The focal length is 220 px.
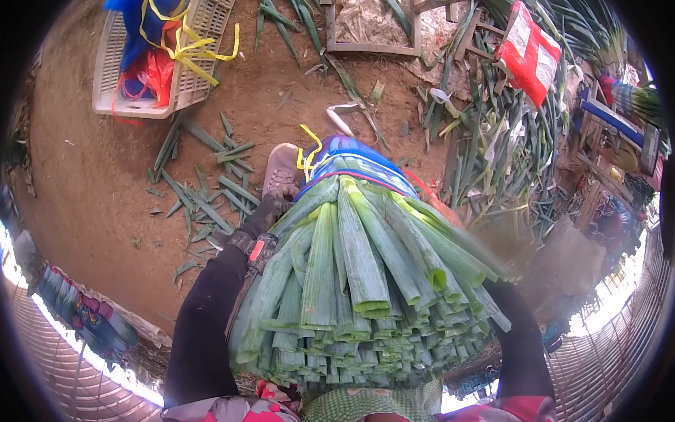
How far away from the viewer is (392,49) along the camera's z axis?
55.8 centimetres

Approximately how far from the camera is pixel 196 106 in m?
0.602

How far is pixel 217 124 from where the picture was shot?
652 millimetres

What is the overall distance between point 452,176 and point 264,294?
34.07 inches

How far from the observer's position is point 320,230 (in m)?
0.296

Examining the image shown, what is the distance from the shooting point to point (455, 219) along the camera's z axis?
37.5 centimetres

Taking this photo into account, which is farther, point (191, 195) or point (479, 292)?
point (191, 195)

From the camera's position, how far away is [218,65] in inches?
21.17

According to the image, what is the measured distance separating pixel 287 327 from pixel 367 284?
0.416ft

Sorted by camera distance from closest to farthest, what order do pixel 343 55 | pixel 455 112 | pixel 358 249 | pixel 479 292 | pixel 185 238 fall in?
pixel 358 249
pixel 479 292
pixel 343 55
pixel 455 112
pixel 185 238

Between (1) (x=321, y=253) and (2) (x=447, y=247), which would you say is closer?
(2) (x=447, y=247)

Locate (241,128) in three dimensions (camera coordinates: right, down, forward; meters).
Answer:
(-0.331, -0.284, 0.677)

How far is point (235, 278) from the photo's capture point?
0.317 m

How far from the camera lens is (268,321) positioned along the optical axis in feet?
0.735

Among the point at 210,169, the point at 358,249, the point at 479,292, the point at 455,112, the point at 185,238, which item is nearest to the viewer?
the point at 358,249

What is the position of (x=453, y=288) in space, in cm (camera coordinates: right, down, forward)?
(11.0, 7.4, 18.1)

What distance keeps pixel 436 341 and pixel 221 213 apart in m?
0.886

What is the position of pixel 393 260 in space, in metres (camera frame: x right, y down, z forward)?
(0.054, 0.047, 0.207)

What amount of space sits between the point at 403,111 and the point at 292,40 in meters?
0.443

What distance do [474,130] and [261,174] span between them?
0.851 m

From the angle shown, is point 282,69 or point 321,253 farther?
point 282,69

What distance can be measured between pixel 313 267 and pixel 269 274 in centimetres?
8.3

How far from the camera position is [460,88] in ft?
2.121
